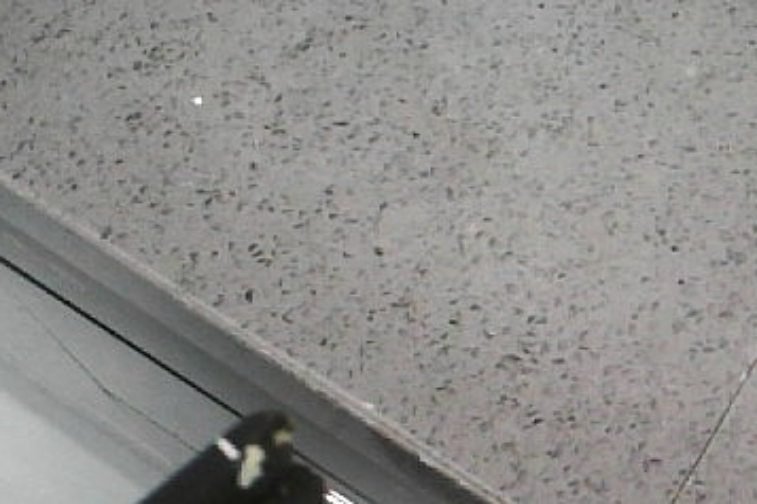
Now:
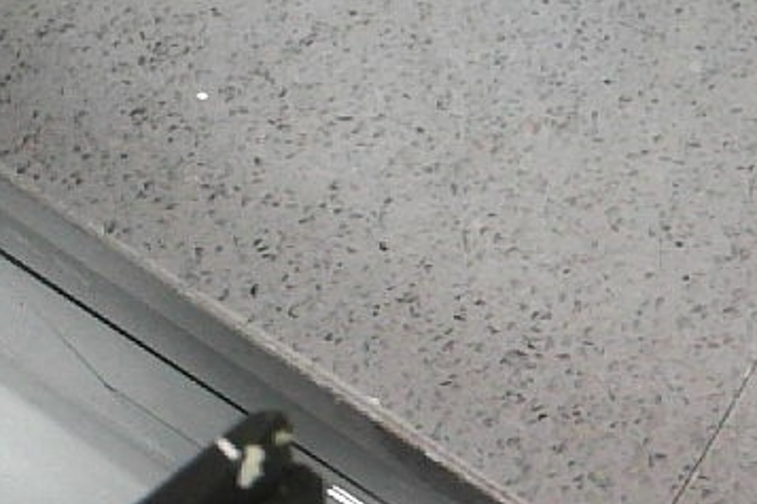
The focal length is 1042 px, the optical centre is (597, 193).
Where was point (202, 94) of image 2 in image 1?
[198, 99]
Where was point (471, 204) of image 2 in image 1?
[467, 209]
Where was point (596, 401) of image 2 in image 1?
[592, 406]
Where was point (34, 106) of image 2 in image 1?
[30, 112]
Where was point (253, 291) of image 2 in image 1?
[248, 296]
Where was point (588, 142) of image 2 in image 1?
[584, 147]
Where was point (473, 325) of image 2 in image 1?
[469, 329]
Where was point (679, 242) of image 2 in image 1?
[675, 246]
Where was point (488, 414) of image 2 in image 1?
[483, 418]
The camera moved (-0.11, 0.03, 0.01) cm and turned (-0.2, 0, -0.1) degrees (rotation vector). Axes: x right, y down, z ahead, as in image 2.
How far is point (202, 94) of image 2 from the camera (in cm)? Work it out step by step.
Same point in image 1: (198, 99)
Lens distortion: small
Without the rotation = (198, 99) rotated by (0.2, 0, 0.1) degrees = (198, 95)
Parallax in x = 198 − 202 = -4 px, too small to triangulate
Estimated depth ≈ 31.0 cm
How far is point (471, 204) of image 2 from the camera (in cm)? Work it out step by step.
Same point in image 1: (467, 209)
Lens distortion: small
Without the rotation = (467, 209) rotated by (0.2, 0, 0.1) degrees = (467, 205)
Parallax in x = 467 − 471 = -4 px, too small to triangulate
Estimated depth ≈ 29.5 cm
